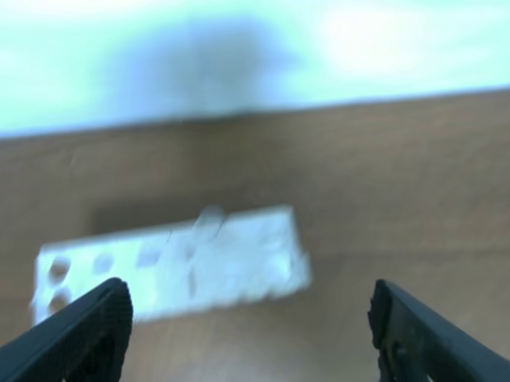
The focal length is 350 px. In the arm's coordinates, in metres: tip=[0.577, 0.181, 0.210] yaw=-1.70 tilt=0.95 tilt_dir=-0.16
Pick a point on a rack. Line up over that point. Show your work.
Rack: at (166, 273)
Spot straight below the gripper: (260, 312)
Offset right in the image ≈ -0.062 m
Offset up in the image ≈ 0.022 m
Image right, in the arm's axes = (cos(yaw), sin(yaw)) = (cos(-1.70), sin(-1.70)) = (-0.129, -0.992)
Image up, in the arm's axes = (-sin(yaw), cos(yaw)) = (0.992, -0.129)
Move = offset right × image right + offset up × image up = -0.062 × (-0.129, -0.992) + 0.022 × (0.992, -0.129) = (0.030, 0.059) m
New position = tip + move = (0.577, 0.181) + (0.030, 0.059) = (0.607, 0.240) m
Distance to move = √(0.030² + 0.059²) = 0.066 m
Lined up before the move (within 0.02 m)? 0.066 ≥ 0.02, so no
